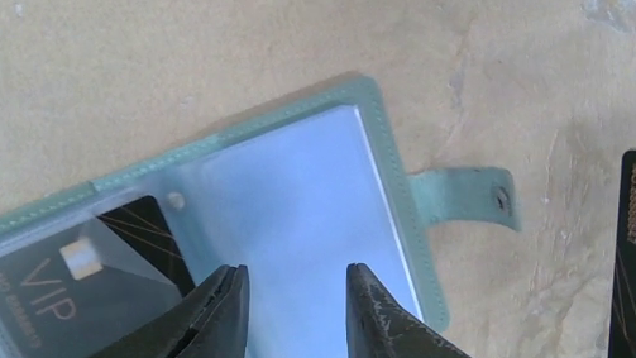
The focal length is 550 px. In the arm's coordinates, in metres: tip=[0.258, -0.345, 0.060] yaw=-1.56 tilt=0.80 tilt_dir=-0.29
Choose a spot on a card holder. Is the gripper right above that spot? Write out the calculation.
Card holder: at (287, 197)
Spot straight below the gripper: (268, 250)
Gap right in the picture ≈ 0.006 m
Gap up in the picture ≈ 0.018 m
Picture right, in the arm's axes = (cos(yaw), sin(yaw)) = (cos(-1.56), sin(-1.56)) = (0.011, -1.000)
Picture up, in the arm's axes = (-sin(yaw), cos(yaw)) = (1.000, 0.011)
Move = gap right × picture right + gap up × picture up = 0.006 × (0.011, -1.000) + 0.018 × (1.000, 0.011) = (0.018, -0.006) m
Goal = tip + move = (0.258, -0.345) + (0.018, -0.006) = (0.276, -0.351) m
Distance to move = √(0.018² + (-0.006)²) = 0.019 m
Lined up (within 0.02 m)? 0.019 < 0.02, so yes
